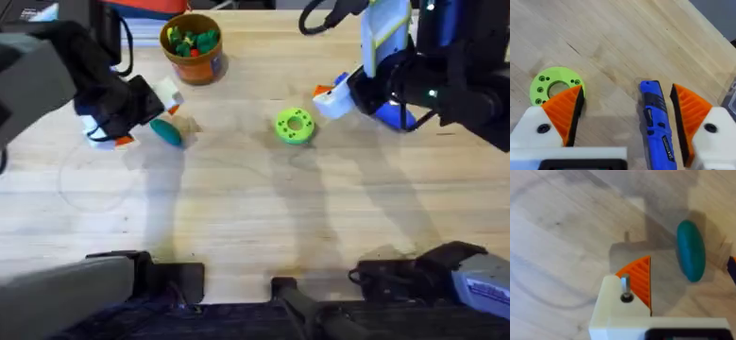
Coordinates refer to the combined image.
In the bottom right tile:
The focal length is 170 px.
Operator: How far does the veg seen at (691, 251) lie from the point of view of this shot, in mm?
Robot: 225 mm.
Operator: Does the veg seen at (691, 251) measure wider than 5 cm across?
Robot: No.
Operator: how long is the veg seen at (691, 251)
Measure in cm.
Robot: 8.7 cm.
